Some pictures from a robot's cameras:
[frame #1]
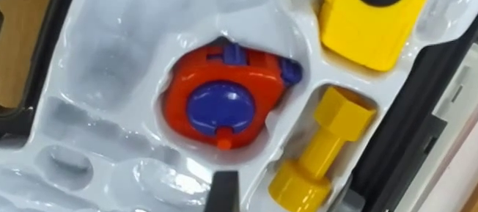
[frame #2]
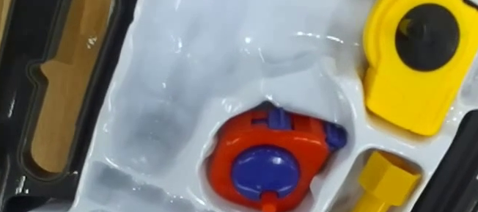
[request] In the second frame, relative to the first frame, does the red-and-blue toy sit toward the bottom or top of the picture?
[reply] bottom
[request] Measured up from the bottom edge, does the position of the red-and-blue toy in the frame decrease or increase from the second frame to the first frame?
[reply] increase
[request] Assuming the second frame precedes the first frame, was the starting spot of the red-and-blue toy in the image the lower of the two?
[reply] yes
